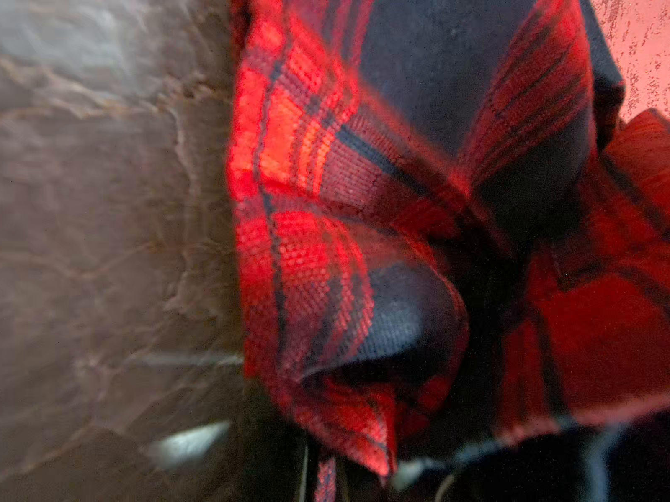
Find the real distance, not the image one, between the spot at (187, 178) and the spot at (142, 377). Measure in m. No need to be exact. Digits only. 0.04
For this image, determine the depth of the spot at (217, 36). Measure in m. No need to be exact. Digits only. 0.06
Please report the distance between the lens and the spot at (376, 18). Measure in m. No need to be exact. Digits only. 0.06
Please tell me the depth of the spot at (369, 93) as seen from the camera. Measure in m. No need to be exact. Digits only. 0.07
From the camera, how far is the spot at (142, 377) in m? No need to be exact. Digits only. 0.06
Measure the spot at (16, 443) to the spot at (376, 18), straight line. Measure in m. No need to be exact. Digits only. 0.10
